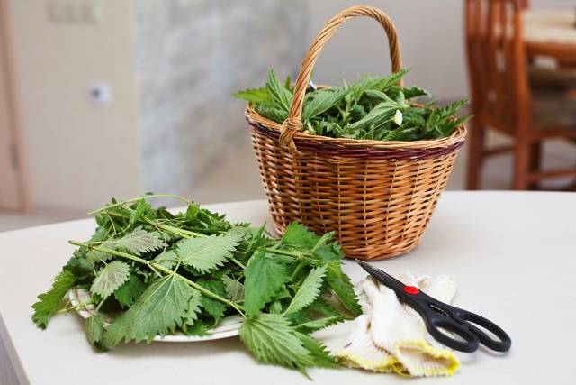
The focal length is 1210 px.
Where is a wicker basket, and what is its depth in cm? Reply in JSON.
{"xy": [352, 169], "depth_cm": 145.3}
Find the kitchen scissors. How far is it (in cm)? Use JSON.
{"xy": [445, 317], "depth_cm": 131.0}
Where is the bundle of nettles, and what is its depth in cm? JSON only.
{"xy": [205, 281], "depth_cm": 132.1}
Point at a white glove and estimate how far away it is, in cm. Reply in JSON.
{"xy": [399, 331], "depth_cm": 128.5}
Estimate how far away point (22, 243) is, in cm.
157.9
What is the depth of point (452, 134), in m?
1.499
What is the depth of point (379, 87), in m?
1.556
